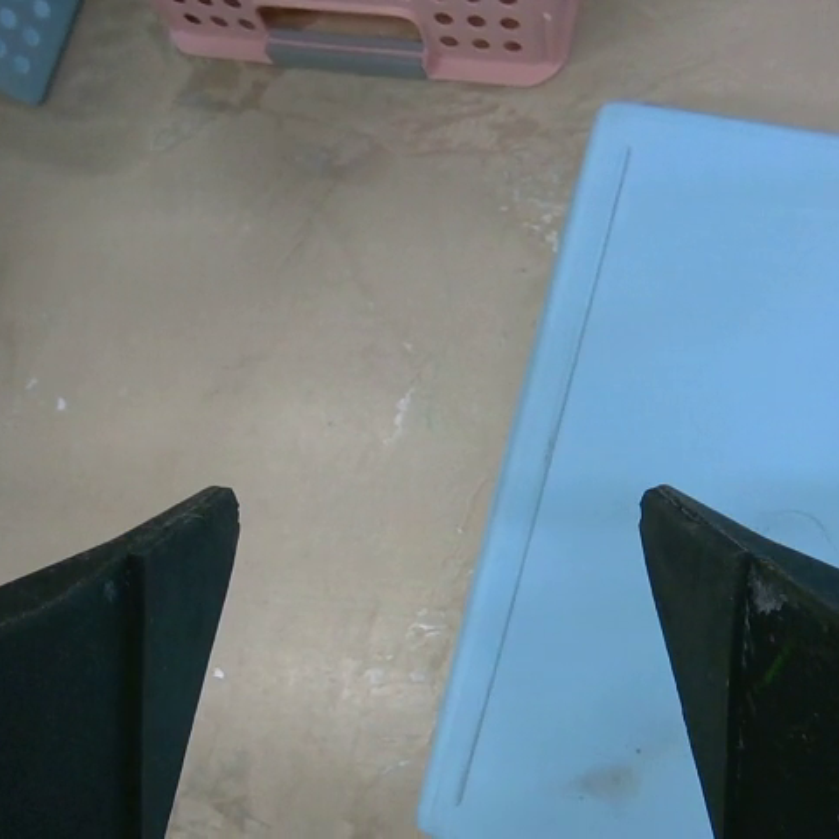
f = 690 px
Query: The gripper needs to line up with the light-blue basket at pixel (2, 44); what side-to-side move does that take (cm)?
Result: Left 21.4cm.
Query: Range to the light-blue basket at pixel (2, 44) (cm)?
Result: 33.1cm.
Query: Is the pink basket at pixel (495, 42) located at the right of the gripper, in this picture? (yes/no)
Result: Yes.
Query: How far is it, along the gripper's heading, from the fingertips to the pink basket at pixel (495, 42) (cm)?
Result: 24.5cm.
